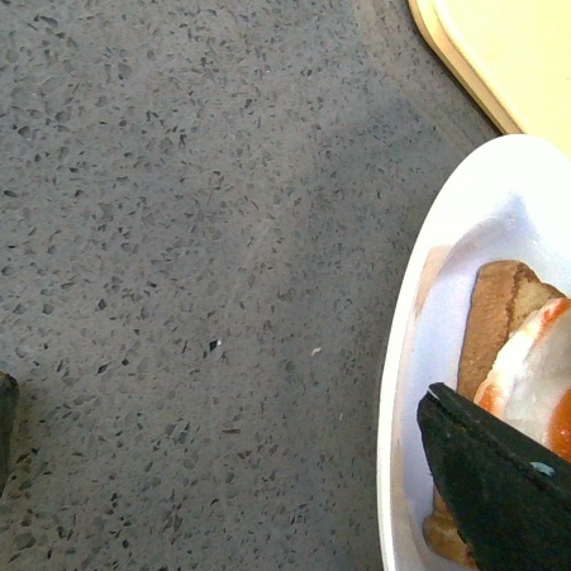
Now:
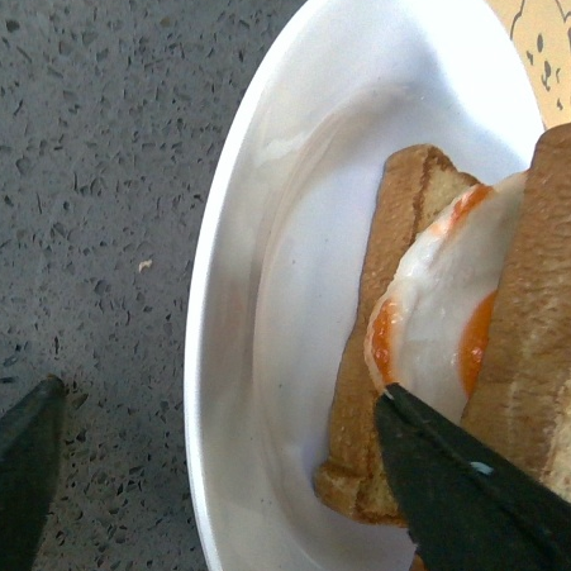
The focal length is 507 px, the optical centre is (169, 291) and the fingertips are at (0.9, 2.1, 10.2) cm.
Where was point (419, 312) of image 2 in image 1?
[515, 396]
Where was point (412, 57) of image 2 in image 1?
[514, 197]
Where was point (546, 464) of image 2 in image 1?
out of view
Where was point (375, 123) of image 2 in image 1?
[478, 242]
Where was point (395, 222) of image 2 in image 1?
[490, 321]
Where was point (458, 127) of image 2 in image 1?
[542, 248]
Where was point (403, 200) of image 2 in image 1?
[496, 304]
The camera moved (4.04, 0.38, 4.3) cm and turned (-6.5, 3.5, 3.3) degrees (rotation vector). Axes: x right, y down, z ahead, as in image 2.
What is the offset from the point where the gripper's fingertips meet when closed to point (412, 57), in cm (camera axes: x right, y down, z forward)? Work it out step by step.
In image 1: (514, 197)
Lens distortion: small
Corrected for the turn = (514, 197) rotated by (6.5, -3.5, -3.3) degrees = (472, 122)
Shift in y = 122 − 57 = 65 px
Pixels from centre = 122 − 291 = -169 px
Depth = (focal length × move down − pixels from centre × move ahead) / shift = (507 × 0.38 − (-169) × 4.3) / 65 = (192.66 − (-726.7)) / 65 = 919.36 / 65 = 14.1 cm
Right of the camera = (x − centre x) × depth / focal length = (412 − 169) × 14.1 / 507 = 6.8 cm
Down from the camera = (y − centre y) × depth / focal length = (57 − 291) × 14.1 / 507 = -6.5 cm
Offset = (right, down, depth) − fingertips = (6.8, -6.5, 14.1) − (0.9, 2.1, 10.2) = (5.9, -8.6, 3.9) cm
Is that point where the fingertips would close? no
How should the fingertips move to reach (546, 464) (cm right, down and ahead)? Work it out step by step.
In image 1: out of view, so can't triangulate
Estimated depth ≈ 10.4 cm
Right of the camera = (x − centre x) × depth / focal length = (546 − 169) × 10.4 / 507 = 7.7 cm
Down from the camera = (y − centre y) × depth / focal length = (464 − 291) × 10.4 / 507 = 3.5 cm
Offset = (right, down, depth) − fingertips = (7.7, 3.5, 10.4) − (0.9, 2.1, 10.2) = (6.8, 1.4, 0.2) cm
Is that point where the fingertips would close? no
